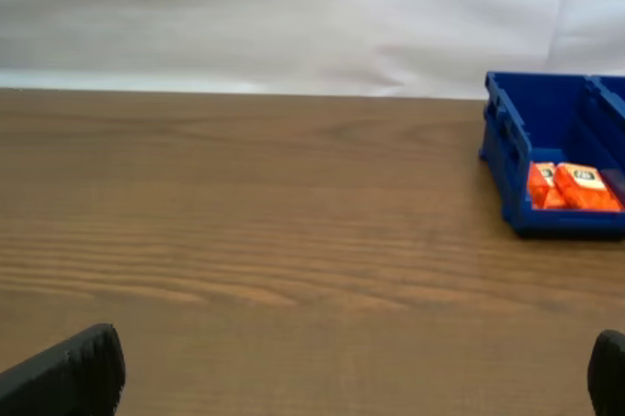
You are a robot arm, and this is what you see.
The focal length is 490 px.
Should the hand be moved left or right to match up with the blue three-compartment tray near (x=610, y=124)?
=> right
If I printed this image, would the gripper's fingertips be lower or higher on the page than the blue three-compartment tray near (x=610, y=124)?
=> lower
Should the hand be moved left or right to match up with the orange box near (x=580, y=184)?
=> right
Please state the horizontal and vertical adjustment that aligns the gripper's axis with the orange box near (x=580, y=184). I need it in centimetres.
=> 16.8 cm to the right; 9.9 cm down
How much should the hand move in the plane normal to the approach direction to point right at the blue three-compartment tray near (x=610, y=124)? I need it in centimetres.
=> 20.1 cm to the right; 6.5 cm down
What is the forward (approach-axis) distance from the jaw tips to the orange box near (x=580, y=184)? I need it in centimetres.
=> around 28.1 cm
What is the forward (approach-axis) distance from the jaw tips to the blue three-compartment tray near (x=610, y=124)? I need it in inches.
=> around 12.8 in
